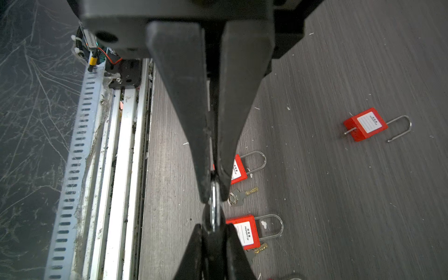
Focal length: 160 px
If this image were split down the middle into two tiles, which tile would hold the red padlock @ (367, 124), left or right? right
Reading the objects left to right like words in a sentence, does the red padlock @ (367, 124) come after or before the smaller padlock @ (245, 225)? after
